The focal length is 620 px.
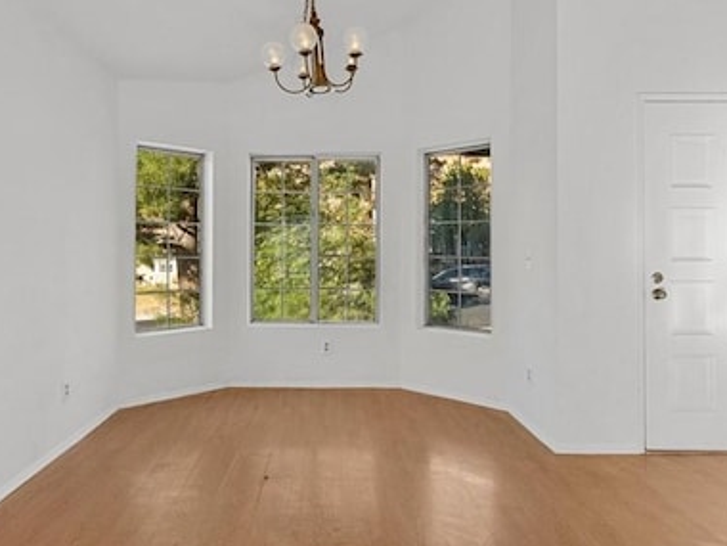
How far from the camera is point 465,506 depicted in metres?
3.18

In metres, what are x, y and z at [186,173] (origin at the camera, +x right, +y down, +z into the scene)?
(-1.61, -0.90, 5.48)

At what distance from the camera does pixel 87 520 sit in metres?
2.89

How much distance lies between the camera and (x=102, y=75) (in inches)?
178

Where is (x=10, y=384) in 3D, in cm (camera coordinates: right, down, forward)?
(-190, 60, 322)

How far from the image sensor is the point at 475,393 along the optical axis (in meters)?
5.25

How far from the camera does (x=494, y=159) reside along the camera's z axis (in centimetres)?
504

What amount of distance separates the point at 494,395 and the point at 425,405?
55cm

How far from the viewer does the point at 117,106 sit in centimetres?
484

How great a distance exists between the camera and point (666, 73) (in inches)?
159

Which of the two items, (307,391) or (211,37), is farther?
(307,391)

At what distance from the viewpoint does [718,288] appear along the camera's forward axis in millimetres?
4143

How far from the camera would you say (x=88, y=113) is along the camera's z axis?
4299mm

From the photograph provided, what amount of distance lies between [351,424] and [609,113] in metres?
2.72

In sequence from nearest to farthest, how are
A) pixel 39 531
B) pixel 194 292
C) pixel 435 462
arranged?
1. pixel 39 531
2. pixel 435 462
3. pixel 194 292

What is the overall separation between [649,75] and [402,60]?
2235 millimetres

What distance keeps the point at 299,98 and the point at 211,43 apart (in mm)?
1242

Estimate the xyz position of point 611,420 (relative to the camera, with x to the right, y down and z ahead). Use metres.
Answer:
(1.52, 0.91, 4.08)

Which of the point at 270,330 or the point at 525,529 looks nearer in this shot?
the point at 525,529

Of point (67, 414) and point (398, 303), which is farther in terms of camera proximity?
point (398, 303)

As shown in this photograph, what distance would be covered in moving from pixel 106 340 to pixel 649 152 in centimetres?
402

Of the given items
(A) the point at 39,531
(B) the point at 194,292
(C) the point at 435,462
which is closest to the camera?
(A) the point at 39,531

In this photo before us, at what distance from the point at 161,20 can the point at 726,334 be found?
4169 mm
